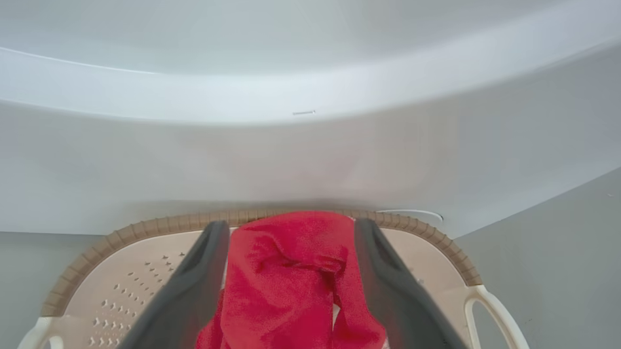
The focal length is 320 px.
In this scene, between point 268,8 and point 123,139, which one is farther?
point 123,139

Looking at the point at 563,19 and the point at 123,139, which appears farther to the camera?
the point at 123,139

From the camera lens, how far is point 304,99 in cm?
14.8

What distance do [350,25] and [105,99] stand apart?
112mm

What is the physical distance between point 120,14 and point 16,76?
0.06m

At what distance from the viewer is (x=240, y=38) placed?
12.9 centimetres

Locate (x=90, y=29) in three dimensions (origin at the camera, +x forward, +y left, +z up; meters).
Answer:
(0.117, 0.086, 0.057)

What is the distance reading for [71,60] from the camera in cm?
12.8

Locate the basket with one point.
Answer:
(88, 257)

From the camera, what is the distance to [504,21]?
12.0 centimetres

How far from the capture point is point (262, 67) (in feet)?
0.47

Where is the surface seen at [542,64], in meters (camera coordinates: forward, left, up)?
(0.130, -0.091, 0.043)

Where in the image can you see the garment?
(285, 302)

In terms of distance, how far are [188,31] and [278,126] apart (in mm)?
57

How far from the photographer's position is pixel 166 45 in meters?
0.13

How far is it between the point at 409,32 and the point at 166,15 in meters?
0.09

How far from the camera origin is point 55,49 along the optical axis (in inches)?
4.83

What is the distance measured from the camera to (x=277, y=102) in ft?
0.49
